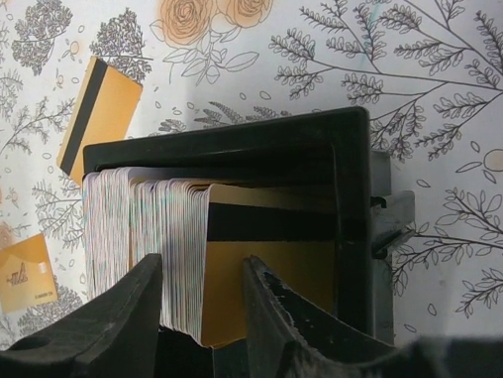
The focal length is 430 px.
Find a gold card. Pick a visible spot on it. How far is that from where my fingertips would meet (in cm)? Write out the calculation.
Where the fingertips would meet: pixel (201, 262), depth ≈ 14.9 cm
Gold card: pixel (23, 274), depth ≈ 35.8 cm
Ahead = object depth − fingertip depth = 35.8 − 14.9 = 20.9 cm
Right of the fingertips ≈ -15.1 cm
Down from the fingertips ≈ 3.6 cm
Total distance = √(ahead² + right² + down²) = √(20.9² + (-15.1)² + 3.6²) = 26.0 cm
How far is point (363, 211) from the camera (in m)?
0.122
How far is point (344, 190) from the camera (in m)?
0.125
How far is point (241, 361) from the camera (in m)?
0.222
